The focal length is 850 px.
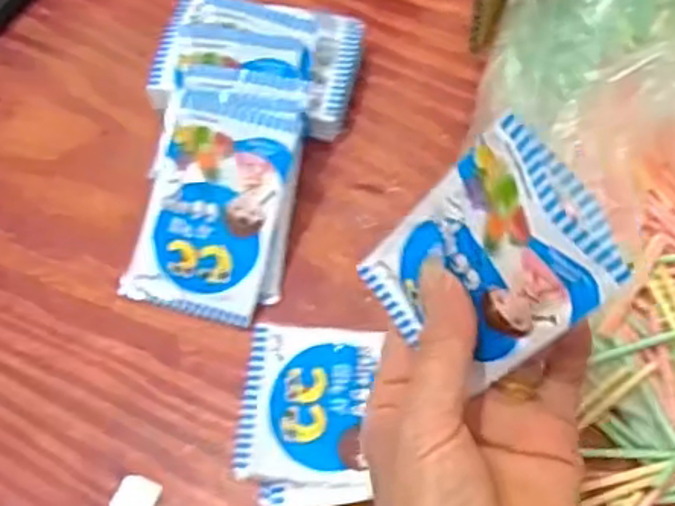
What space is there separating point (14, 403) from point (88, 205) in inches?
4.25

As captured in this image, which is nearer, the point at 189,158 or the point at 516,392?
the point at 516,392

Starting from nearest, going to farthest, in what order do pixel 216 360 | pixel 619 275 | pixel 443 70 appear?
pixel 619 275 → pixel 216 360 → pixel 443 70

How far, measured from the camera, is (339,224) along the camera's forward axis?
0.450 meters

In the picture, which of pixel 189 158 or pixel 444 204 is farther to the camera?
pixel 189 158

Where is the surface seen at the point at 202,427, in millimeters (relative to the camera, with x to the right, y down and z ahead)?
(-61, 80, 408)

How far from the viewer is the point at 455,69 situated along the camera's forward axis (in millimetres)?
489

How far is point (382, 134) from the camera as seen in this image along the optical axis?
47.3 cm

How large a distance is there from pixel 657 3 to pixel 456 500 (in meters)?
0.273

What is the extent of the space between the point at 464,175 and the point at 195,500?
0.686 feet

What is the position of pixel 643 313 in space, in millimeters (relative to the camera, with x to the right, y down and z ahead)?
(151, 30, 407)

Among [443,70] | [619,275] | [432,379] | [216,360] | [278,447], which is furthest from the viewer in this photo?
[443,70]

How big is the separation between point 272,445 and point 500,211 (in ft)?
0.517

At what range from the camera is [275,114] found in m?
0.434

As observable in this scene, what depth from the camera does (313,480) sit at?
366 mm

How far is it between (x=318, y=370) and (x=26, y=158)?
0.215 meters

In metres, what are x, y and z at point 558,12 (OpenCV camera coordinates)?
(0.109, -0.119, 0.406)

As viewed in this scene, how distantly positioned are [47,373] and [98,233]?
76mm

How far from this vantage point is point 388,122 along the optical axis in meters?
0.476

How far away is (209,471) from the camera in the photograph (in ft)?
1.315

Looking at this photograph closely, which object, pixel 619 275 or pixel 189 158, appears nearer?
pixel 619 275

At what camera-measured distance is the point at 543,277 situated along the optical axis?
0.263 m

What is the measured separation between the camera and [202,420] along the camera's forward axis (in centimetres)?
40.9
